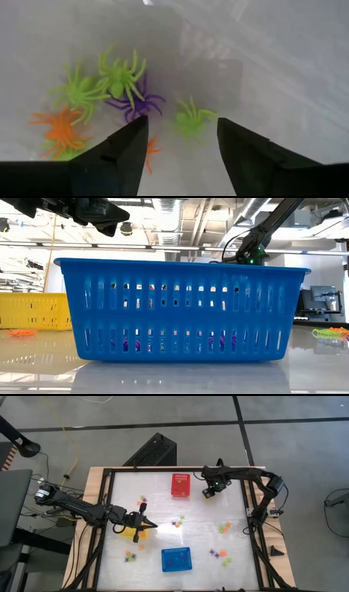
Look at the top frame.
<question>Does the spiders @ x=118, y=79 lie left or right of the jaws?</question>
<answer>Left</answer>
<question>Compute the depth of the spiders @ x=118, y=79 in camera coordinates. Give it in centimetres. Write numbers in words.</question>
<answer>Ten centimetres</answer>
